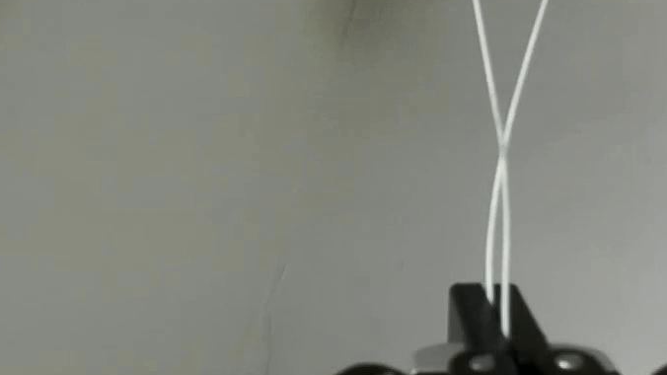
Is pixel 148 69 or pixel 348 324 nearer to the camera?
pixel 148 69

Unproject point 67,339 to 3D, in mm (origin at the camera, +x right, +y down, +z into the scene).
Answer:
(-131, 75, 356)

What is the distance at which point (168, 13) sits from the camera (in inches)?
16.16

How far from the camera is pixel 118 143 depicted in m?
0.38

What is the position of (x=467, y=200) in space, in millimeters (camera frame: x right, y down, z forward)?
(99, 10, 535)

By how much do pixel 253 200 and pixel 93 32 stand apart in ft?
0.61

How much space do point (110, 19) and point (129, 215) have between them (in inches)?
3.97

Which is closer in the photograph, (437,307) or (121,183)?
(121,183)

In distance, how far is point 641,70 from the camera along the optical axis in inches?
21.25

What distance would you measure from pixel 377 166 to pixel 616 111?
182 mm

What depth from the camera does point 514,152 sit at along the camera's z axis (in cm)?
54.1

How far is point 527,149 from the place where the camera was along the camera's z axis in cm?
53.9

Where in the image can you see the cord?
(503, 142)

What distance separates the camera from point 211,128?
1.510ft

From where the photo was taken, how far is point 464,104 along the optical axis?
570 mm

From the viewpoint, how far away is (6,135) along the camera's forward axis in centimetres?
31.4

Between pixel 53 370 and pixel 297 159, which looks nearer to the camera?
pixel 53 370

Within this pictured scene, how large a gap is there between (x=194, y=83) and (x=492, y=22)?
0.895 ft
